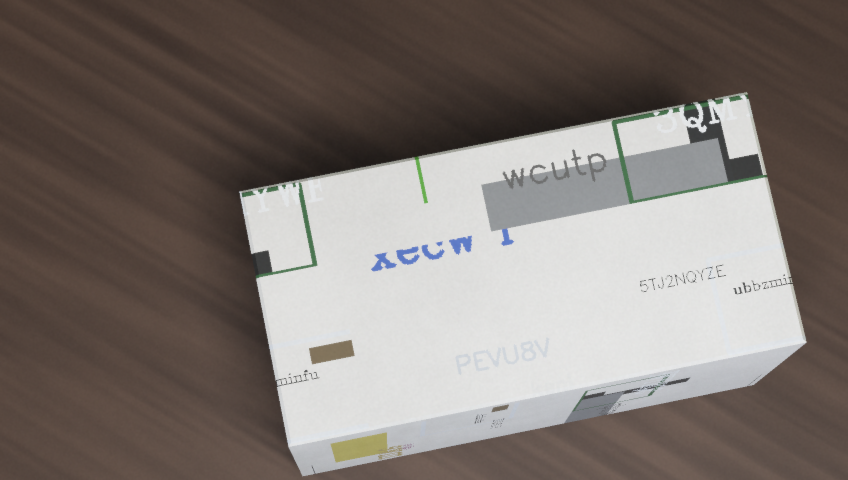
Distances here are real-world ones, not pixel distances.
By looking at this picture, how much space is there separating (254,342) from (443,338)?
0.302 feet

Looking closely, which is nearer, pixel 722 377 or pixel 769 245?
pixel 769 245

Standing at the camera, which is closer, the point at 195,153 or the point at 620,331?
the point at 620,331

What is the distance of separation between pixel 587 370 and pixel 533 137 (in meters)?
0.055

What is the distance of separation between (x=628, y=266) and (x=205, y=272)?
0.426ft

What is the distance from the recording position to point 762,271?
0.506 meters

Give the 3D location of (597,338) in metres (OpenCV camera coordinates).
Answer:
(0.039, 0.022, 0.503)

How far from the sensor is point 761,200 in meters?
0.509

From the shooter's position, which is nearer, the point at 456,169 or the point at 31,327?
the point at 456,169

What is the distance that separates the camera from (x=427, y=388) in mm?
500

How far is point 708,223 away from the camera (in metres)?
0.508

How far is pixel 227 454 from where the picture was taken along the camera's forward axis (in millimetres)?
575

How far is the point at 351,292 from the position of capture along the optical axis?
50.4cm

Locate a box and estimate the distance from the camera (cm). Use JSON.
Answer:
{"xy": [521, 283], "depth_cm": 50.5}

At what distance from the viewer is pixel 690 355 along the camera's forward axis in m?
0.502

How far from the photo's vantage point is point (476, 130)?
59.2 centimetres

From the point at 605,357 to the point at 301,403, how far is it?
0.069 m

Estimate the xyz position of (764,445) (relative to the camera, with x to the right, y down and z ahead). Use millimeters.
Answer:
(88, 53, 577)
